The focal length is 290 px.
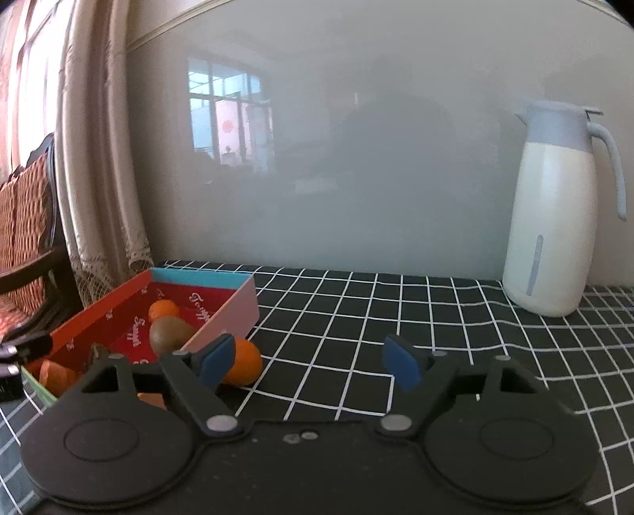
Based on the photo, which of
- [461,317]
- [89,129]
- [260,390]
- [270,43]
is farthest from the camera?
[89,129]

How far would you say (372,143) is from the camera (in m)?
0.415

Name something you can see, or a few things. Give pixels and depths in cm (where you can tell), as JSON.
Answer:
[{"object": "checked tablecloth", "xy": [396, 317], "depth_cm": 33.9}, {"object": "box", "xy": [233, 307], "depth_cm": 28.6}, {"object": "grey-blue lid", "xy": [558, 124]}]

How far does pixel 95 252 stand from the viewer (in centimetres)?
52.5

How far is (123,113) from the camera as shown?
0.478 meters

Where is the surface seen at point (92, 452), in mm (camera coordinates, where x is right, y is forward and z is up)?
(-43, 37, -36)

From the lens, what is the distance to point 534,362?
226 mm

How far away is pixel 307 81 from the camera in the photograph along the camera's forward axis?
409mm

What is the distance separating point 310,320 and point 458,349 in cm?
17.3

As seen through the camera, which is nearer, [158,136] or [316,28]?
[316,28]

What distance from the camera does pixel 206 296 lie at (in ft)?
1.187

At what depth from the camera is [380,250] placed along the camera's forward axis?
1.535 ft

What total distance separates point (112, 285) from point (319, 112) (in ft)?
1.872

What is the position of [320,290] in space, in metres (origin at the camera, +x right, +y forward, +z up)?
(0.014, 0.417, -0.030)

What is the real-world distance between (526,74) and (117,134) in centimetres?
77.3

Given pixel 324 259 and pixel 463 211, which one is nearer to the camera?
pixel 463 211

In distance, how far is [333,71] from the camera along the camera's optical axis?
390mm

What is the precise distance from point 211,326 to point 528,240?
0.365m
